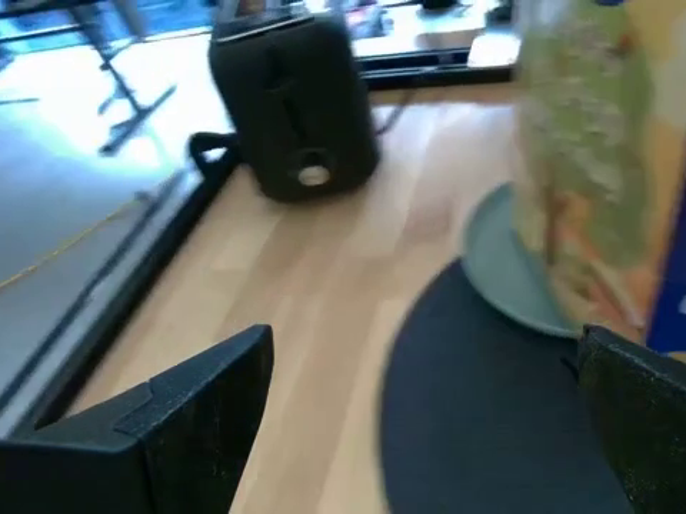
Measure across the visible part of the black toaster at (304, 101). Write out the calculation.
Real size: about 12.7 cm
Endpoints: (232, 120), (365, 87)
Size in the image = sqrt((365 - 232)^2 + (120 - 87)^2) = 137 px
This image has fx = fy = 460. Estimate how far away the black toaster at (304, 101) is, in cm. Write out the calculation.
Depth = focal length * real size / size in the image = 460 * 12.7 / 137 = 42.6 cm
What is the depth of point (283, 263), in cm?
44.8
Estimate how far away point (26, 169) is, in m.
2.568
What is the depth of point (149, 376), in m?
0.388
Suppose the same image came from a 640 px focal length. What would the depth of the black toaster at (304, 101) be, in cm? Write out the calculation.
Depth = focal length * real size / size in the image = 640 * 12.7 / 137 = 59.3 cm
